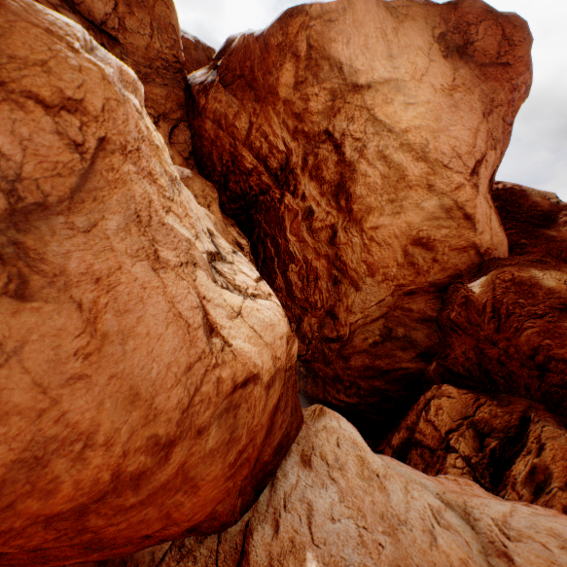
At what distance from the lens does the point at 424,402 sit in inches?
518

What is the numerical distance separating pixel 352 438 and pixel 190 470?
4.24 metres

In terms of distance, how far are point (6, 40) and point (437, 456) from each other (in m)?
14.4

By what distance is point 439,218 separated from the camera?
1462 cm

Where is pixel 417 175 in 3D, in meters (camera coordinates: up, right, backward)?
(4.95, 6.18, -14.27)

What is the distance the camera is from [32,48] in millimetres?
4209

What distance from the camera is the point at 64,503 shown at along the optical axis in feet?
12.1

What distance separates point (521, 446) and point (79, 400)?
12967 mm

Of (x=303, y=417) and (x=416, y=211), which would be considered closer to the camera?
(x=303, y=417)

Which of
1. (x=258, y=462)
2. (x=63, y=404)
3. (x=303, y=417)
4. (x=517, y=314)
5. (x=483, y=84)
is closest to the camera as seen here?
(x=63, y=404)

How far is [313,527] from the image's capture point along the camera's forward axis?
20.6 ft

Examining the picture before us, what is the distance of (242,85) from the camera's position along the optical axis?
684 inches

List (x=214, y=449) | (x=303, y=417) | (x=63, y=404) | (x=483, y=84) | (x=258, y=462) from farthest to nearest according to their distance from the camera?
1. (x=483, y=84)
2. (x=303, y=417)
3. (x=258, y=462)
4. (x=214, y=449)
5. (x=63, y=404)

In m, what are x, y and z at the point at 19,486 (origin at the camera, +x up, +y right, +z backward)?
(-2.22, -2.87, -3.41)

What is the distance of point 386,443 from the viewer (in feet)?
49.0

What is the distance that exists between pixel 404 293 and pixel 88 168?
47.2 ft

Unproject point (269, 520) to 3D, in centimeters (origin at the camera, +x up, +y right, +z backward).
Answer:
(-527, -30, -683)

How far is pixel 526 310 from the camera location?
43.3ft

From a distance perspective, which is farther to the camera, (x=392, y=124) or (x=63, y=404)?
(x=392, y=124)

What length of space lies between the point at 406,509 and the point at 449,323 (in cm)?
1119

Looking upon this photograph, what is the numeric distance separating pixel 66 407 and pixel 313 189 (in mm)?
14483

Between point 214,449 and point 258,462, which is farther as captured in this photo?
point 258,462

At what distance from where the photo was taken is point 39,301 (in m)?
3.77
